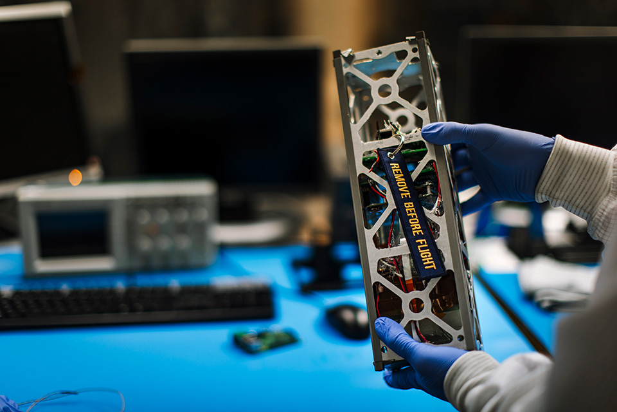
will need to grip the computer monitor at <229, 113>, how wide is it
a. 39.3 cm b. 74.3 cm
a
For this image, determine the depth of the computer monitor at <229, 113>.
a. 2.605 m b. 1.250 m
b
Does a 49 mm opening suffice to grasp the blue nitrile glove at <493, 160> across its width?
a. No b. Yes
a
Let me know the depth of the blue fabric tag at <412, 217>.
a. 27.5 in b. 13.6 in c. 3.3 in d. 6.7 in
a
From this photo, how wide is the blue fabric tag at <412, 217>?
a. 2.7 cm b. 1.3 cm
a
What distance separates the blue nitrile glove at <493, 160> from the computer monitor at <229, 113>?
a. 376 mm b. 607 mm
b
